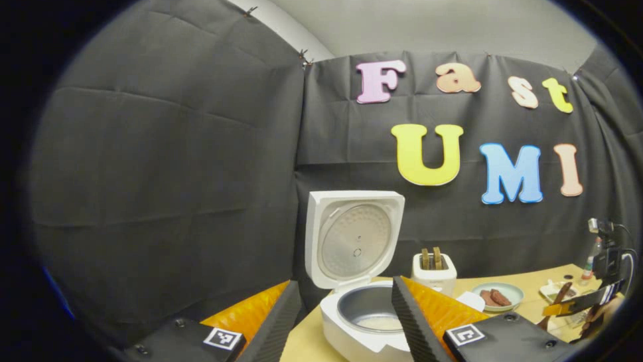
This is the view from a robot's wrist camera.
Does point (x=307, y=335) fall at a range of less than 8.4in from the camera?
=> no
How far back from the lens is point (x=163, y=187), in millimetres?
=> approximately 548mm
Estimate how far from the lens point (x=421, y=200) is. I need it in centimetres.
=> approximately 88.9cm
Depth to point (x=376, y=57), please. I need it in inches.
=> approximately 43.4in
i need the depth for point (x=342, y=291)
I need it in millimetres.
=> approximately 465mm
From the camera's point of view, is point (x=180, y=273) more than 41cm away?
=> yes
